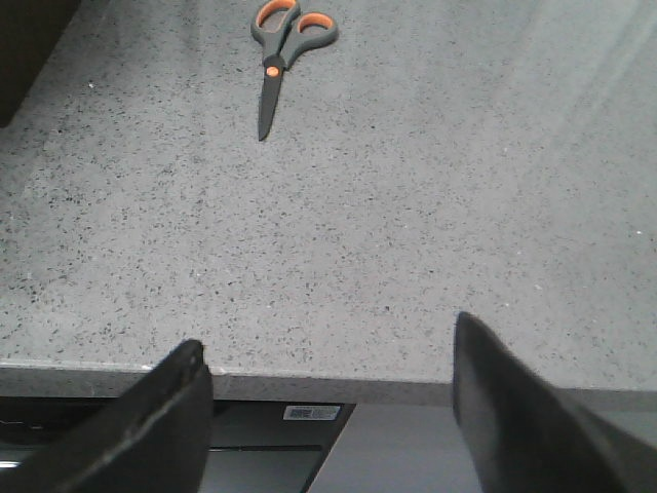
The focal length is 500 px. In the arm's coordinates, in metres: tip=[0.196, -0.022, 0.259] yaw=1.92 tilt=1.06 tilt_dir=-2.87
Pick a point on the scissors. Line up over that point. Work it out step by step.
Scissors: at (283, 43)
Where the gripper would land: below the image
Offset right in the image ≈ -0.023 m
Offset up in the image ≈ 0.382 m
Image right, in the arm's axes = (cos(yaw), sin(yaw)) = (cos(1.92), sin(1.92)) = (-0.342, 0.940)
Image up, in the arm's axes = (-sin(yaw), cos(yaw)) = (-0.940, -0.342)
Move = offset right × image right + offset up × image up = -0.023 × (-0.342, 0.940) + 0.382 × (-0.940, -0.342) = (-0.351, -0.152) m
Goal = tip + move = (0.196, -0.022) + (-0.351, -0.152) = (-0.155, -0.174) m
Distance to move = √((-0.351)² + (-0.152)²) = 0.382 m
Lined up before the move (within 0.02 m)? 0.382 ≥ 0.02, so no
